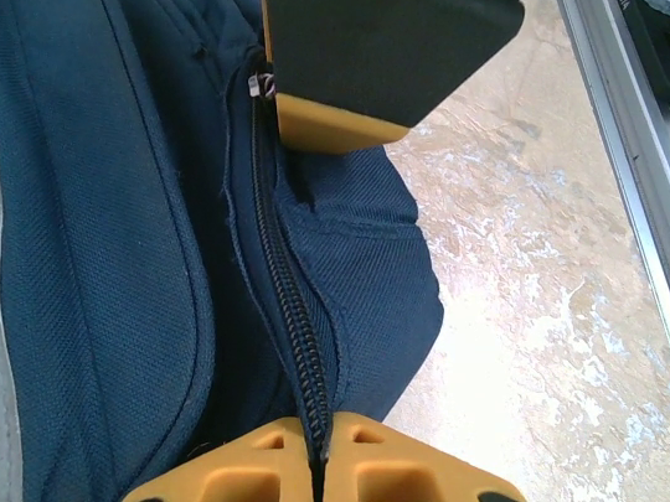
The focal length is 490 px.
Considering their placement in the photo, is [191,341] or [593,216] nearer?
[191,341]

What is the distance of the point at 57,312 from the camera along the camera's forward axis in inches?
4.48

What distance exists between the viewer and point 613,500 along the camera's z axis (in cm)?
18.3

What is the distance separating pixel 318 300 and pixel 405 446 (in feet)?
0.152

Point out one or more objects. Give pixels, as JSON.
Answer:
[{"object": "slider", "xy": [263, 87]}]

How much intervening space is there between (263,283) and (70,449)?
0.057m

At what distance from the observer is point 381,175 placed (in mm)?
145

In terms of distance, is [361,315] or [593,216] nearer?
[361,315]

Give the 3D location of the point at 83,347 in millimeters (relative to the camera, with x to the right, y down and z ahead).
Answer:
(-60, 23, 112)

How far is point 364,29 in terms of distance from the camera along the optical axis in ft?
0.281

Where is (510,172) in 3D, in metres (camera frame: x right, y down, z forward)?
(0.089, -0.039, 0.249)

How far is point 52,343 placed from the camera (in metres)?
0.110

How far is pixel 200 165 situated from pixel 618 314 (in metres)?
0.192

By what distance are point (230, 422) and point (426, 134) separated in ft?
0.595

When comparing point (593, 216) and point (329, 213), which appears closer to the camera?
point (329, 213)

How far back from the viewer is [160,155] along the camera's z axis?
0.130 m

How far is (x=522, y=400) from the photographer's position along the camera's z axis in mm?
194

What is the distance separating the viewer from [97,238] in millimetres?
123
